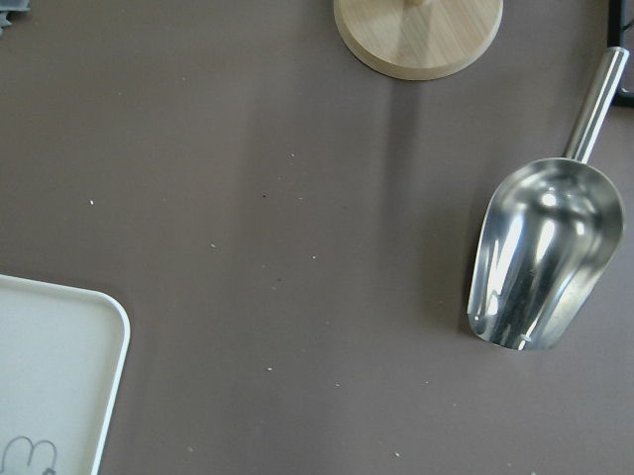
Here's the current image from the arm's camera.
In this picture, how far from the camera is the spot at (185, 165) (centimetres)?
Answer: 40.1 centimetres.
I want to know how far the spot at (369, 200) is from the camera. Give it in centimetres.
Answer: 38.9 centimetres.
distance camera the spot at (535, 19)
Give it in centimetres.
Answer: 41.4 centimetres.
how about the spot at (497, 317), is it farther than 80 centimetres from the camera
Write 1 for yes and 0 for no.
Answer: 0
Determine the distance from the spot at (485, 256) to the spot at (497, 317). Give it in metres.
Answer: 0.048 metres.
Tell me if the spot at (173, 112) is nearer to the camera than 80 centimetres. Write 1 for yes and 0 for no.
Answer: 1
